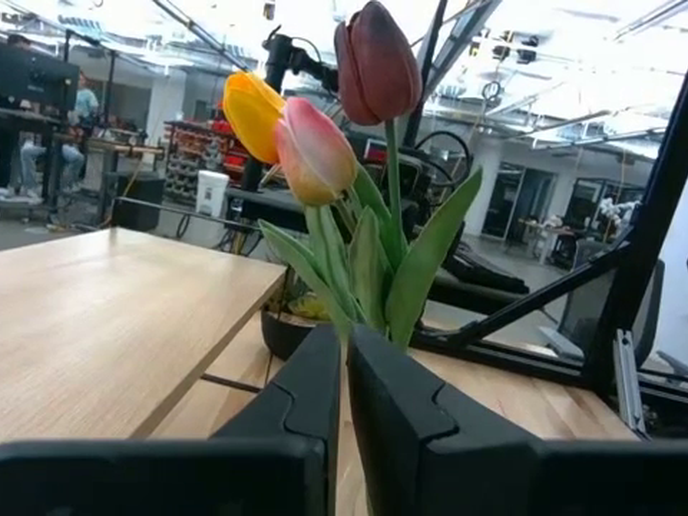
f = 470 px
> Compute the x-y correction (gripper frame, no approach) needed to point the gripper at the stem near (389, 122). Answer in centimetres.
Right by 2.5 centimetres / up by 4.4 centimetres.
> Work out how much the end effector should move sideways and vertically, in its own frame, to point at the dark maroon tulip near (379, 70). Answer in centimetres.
Right by 1.9 centimetres / up by 6.4 centimetres.
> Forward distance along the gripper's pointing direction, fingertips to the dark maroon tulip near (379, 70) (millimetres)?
95 millimetres.
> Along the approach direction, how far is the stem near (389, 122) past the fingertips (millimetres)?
103 millimetres.
